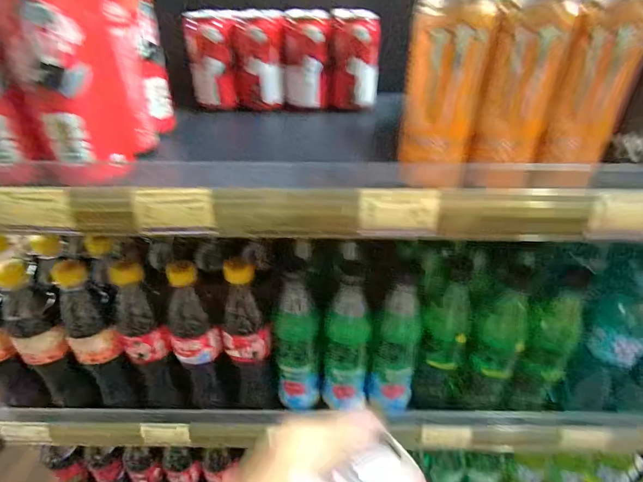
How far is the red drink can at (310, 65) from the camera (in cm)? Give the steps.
Opposite edges: (307, 9), (304, 108)
Actual size: about 14.3 cm
Apparent size = sqrt((307 - 304)^2 + (108 - 9)^2) = 99 px
Focal length: about 370 px
Depth = focal length * actual size / apparent size = 370 * 14.3 / 99 = 53.4 cm
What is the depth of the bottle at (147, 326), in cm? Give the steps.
Opposite edges: (118, 261), (166, 407)
Actual size: about 19.2 cm
Apparent size = sqrt((166 - 118)^2 + (407 - 261)^2) = 154 px
Depth = focal length * actual size / apparent size = 370 * 19.2 / 154 = 46.1 cm
